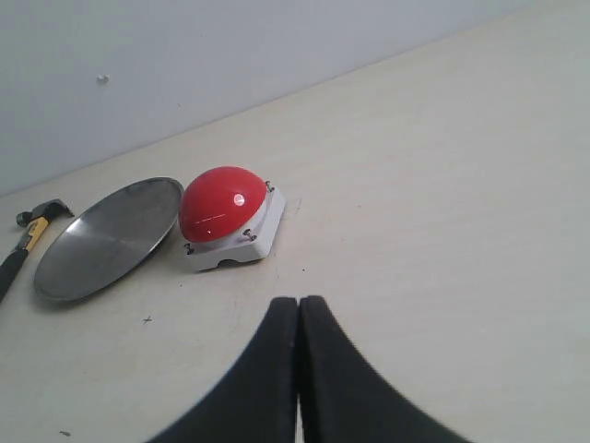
### What is the remaining forward travel for the fingers to reach the red button? (in inches)
Roughly 11.2 inches.

### Do we move right or left to line up with the red button?
Left.

